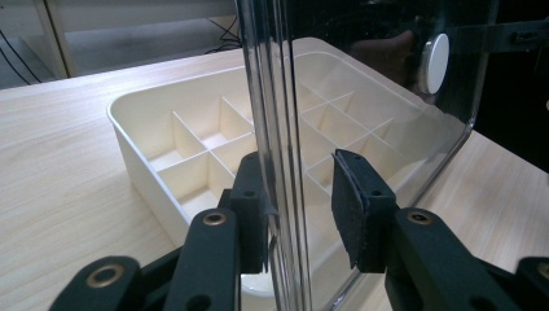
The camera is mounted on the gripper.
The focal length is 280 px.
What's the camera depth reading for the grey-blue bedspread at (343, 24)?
No grey-blue bedspread in view
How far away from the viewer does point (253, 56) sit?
Approximately 2.7 inches
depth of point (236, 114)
Approximately 11.4 inches
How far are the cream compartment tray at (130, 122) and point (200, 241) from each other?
Approximately 8.4 inches
